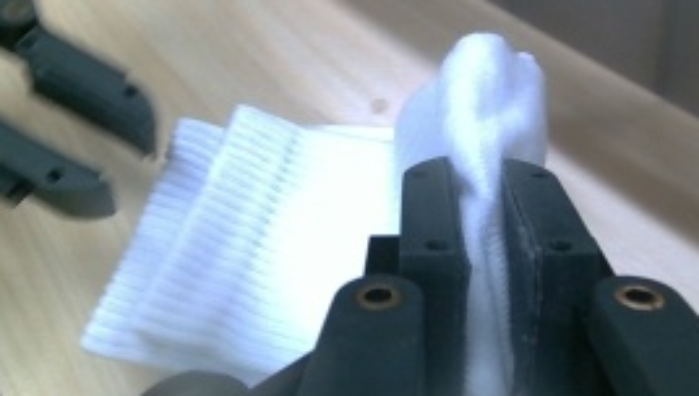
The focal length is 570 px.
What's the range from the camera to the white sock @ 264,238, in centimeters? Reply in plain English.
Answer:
The camera is separated from the white sock @ 264,238 by 15.5 centimeters.
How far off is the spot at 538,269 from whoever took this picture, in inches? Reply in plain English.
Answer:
Seen from the camera, the spot at 538,269 lies at a depth of 2.8 inches.
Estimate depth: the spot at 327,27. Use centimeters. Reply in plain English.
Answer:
The distance between the lens and the spot at 327,27 is 21.9 centimeters.
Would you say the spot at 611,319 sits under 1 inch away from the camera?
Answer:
no
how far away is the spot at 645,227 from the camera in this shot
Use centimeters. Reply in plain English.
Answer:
The z-distance from the camera to the spot at 645,227 is 14.2 centimeters.
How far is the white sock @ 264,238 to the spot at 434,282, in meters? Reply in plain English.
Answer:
The segment joining the white sock @ 264,238 and the spot at 434,282 has a length of 0.088 meters.
